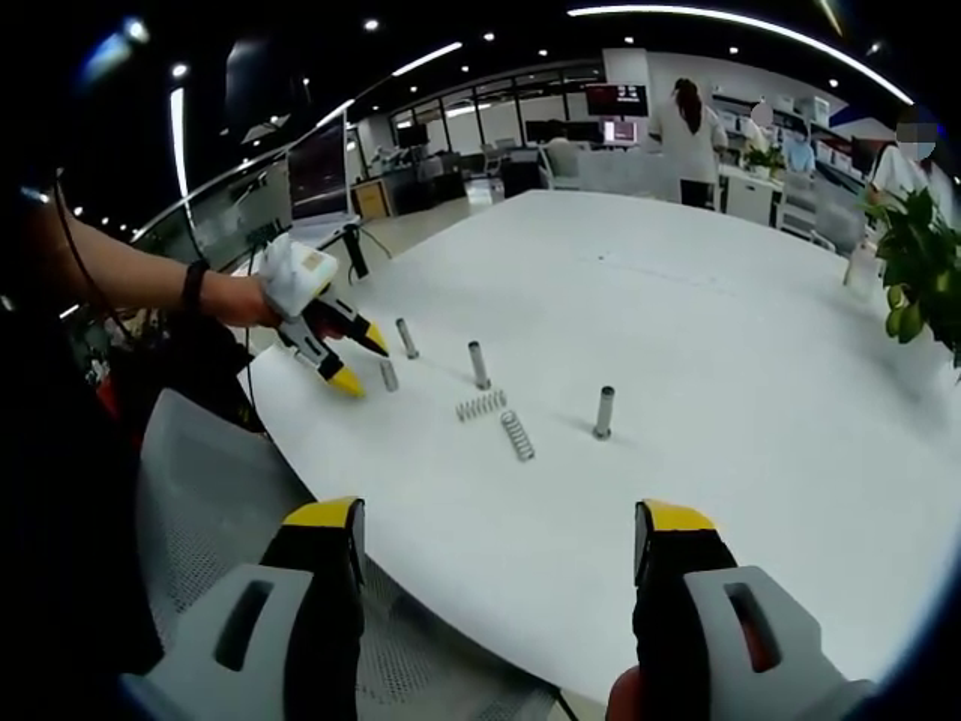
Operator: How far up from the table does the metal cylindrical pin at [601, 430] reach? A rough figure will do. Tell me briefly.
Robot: Its top is 6 cm up.
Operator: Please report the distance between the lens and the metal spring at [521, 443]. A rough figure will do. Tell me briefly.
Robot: 28 cm.
